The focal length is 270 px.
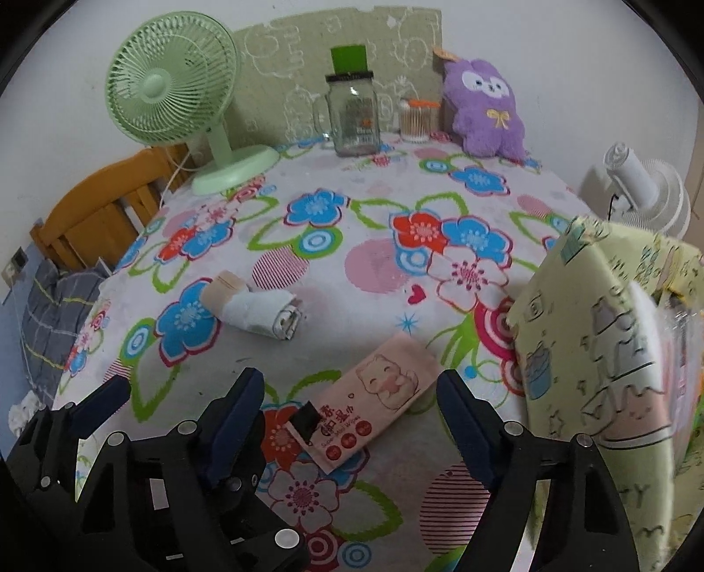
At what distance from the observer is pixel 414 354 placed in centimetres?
15.8

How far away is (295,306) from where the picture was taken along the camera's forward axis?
0.611 ft

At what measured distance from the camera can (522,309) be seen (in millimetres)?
136

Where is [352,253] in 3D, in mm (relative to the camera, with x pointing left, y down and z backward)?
(-2, -42, -234)

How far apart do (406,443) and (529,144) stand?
25.91 inches

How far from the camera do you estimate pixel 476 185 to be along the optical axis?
29.6cm

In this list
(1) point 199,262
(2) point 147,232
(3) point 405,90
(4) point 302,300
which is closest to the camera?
(4) point 302,300

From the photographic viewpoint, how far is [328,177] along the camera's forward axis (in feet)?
1.124

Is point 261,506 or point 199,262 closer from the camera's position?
point 261,506

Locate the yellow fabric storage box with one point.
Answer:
(589, 335)

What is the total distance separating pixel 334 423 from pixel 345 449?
16 mm

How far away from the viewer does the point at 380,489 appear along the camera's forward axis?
4.62 inches

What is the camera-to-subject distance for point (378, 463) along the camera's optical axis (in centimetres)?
12.7

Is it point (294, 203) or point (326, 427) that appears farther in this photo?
point (294, 203)

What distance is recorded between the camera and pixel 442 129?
0.450m

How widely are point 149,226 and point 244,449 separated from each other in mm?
430

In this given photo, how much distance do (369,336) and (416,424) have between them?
0.066m

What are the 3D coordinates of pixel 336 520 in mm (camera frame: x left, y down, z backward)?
(7, 114, -108)
